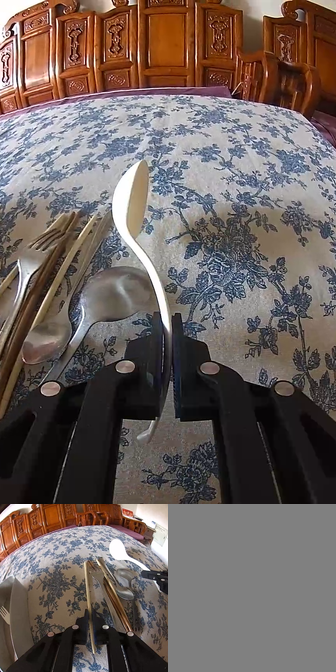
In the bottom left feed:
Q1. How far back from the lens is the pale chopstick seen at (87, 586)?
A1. 15.1 cm

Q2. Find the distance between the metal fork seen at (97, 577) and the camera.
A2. 15.6 cm

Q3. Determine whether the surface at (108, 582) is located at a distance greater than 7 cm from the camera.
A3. yes

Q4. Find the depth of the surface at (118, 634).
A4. 6.3 cm

